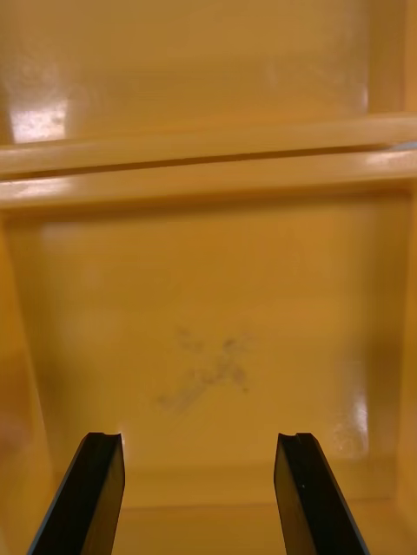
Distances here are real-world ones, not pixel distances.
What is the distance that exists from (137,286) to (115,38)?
0.559 ft

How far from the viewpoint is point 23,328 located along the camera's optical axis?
27.0 centimetres

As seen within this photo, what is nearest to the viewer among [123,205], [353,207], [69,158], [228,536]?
[69,158]

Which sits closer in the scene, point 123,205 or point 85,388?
point 123,205

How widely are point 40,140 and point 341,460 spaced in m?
0.35

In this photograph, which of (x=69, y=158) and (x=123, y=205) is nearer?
(x=69, y=158)

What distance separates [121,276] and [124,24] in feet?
0.56

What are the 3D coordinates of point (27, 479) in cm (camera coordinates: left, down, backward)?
(13.5, 15.8, -26.4)

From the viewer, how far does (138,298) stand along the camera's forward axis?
26.3cm

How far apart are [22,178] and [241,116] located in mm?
147

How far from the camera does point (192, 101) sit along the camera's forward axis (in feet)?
0.77

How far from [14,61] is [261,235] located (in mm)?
208

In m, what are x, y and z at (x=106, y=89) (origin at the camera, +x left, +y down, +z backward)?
(0.065, -0.129, -0.233)

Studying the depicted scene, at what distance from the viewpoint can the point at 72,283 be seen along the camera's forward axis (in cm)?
26.1

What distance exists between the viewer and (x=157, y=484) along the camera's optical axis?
298 millimetres

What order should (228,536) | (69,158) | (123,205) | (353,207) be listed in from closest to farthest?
1. (69,158)
2. (123,205)
3. (353,207)
4. (228,536)

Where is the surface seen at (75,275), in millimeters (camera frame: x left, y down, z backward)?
(96, -1, -260)

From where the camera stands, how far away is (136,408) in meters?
0.28

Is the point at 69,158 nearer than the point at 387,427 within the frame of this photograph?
Yes

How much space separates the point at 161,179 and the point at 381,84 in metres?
0.17

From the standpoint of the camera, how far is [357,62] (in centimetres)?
22.9

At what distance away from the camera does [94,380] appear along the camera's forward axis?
0.28 metres

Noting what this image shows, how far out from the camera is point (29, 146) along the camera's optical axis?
18.2cm
